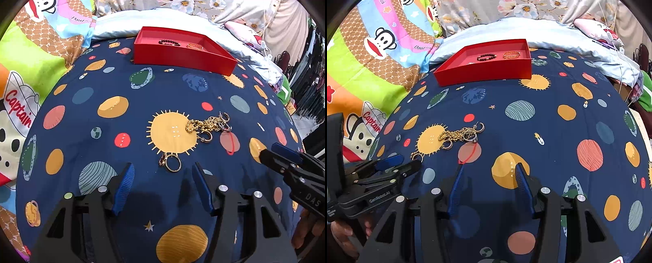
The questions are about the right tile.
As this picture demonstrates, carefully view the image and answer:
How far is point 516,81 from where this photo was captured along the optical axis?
0.822ft

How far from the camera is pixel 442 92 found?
0.29 meters

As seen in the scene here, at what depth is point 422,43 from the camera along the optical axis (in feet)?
1.66

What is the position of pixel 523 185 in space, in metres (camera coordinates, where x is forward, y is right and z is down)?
(0.090, 0.026, 0.038)

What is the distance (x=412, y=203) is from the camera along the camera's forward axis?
6.6 cm

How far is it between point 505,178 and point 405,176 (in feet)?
0.42

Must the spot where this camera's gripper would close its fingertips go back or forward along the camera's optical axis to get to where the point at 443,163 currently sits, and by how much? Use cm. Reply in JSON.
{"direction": "forward", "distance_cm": 4.3}

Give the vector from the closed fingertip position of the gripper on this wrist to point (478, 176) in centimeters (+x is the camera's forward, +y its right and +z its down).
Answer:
(2.2, -1.6, 1.4)

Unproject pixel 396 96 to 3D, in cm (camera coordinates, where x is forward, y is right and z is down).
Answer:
(34.1, -33.5, -14.2)

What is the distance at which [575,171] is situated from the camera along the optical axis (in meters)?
0.12

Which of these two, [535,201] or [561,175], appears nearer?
[535,201]

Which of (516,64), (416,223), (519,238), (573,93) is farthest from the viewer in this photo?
(516,64)

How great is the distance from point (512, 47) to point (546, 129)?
378 mm

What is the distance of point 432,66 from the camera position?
48.8 cm

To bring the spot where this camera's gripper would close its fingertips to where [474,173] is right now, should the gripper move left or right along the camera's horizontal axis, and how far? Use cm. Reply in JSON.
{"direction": "left", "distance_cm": 2.1}

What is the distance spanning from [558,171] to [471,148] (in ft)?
0.39

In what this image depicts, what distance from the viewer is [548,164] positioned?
14.0cm

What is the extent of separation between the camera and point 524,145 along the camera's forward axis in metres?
0.16

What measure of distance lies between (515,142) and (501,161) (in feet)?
0.11

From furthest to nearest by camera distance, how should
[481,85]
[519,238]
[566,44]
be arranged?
[566,44] > [481,85] > [519,238]

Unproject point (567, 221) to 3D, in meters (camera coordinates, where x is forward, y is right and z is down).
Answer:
(0.061, 0.055, 0.060)

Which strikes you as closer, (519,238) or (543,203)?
(543,203)

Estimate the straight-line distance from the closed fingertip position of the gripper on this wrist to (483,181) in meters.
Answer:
0.03

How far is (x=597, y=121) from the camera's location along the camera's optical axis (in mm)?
154

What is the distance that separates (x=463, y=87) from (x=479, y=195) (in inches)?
9.23

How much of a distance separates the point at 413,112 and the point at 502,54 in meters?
0.34

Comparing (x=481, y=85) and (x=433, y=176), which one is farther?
(x=481, y=85)
